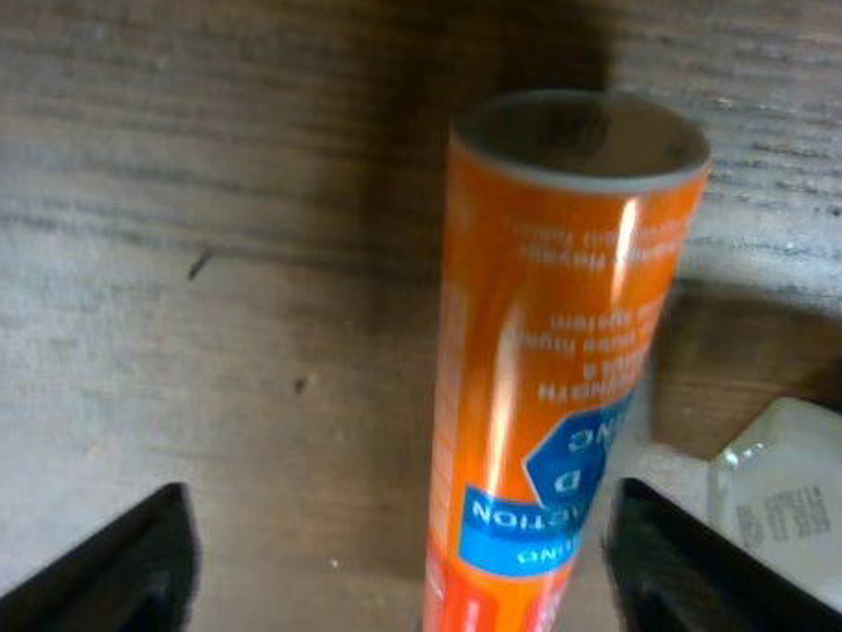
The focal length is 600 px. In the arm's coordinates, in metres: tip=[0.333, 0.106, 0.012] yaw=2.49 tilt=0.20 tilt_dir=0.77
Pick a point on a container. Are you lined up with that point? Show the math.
Container: pixel (577, 163)
Spot straight below the gripper: (408, 407)
Gap right in the picture ≈ 0.016 m
Gap up in the picture ≈ 0.061 m
Picture right, in the arm's axes = (cos(yaw), sin(yaw)) = (cos(2.49), sin(2.49)) = (-0.795, 0.606)
Picture up, in the arm's axes = (-sin(yaw), cos(yaw)) = (-0.606, -0.795)
Move = gap right · picture right + gap up · picture up = 0.016 · (-0.795, 0.606) + 0.061 · (-0.606, -0.795) = (-0.050, -0.039) m
New position = tip + move = (0.333, 0.106) + (-0.050, -0.039) = (0.283, 0.067) m
Distance to move = √((-0.050)² + (-0.039)²) = 0.063 m
Lined up (within 0.02 m)? 0.063 ≥ 0.02, so no
